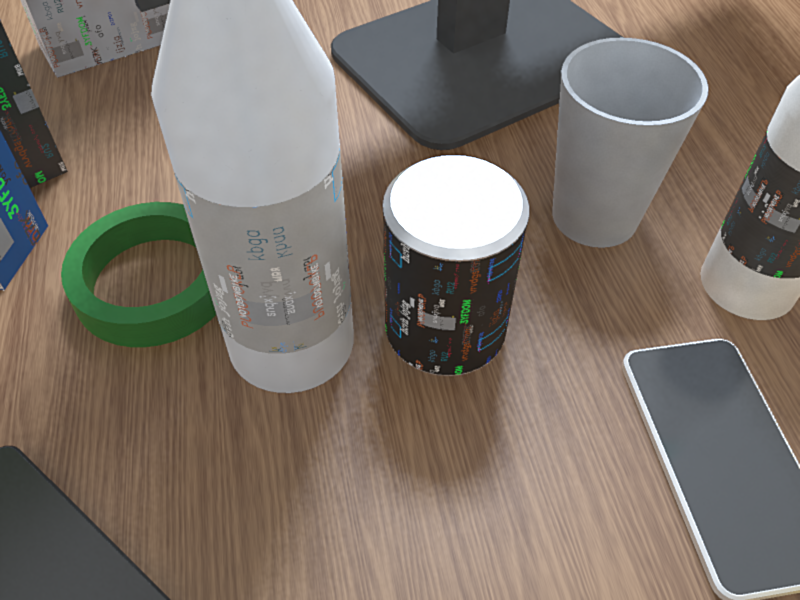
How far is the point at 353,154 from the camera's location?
0.574 m

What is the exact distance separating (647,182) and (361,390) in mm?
212

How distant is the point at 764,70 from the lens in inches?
25.23

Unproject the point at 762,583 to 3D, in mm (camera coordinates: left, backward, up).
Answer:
(-174, -370, -136)

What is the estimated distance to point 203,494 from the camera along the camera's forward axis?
0.406 meters

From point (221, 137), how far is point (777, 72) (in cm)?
52.7

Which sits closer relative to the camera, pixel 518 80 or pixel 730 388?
pixel 730 388

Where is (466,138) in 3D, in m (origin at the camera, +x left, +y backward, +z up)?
(-0.050, -0.574, 0.120)

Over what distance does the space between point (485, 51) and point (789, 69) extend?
0.254 meters

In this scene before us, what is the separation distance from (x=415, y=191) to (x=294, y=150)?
94 millimetres

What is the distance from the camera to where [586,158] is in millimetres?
457

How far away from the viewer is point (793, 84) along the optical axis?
0.392 m

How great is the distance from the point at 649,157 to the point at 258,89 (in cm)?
24.9

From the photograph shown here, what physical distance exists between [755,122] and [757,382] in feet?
0.811

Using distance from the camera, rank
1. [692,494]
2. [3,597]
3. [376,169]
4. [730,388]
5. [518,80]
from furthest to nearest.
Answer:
1. [518,80]
2. [376,169]
3. [730,388]
4. [692,494]
5. [3,597]

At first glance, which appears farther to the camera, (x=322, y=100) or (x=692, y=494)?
(x=692, y=494)

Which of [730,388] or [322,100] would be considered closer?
[322,100]

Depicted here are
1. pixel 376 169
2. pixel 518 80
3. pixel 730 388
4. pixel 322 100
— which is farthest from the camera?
pixel 518 80

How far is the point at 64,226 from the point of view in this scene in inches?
20.74

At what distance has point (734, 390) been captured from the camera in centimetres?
43.8

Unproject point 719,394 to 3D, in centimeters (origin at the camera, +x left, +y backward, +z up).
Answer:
(-18.1, -43.6, -5.4)

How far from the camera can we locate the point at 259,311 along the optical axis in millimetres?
385

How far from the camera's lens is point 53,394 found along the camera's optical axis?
1.456 feet
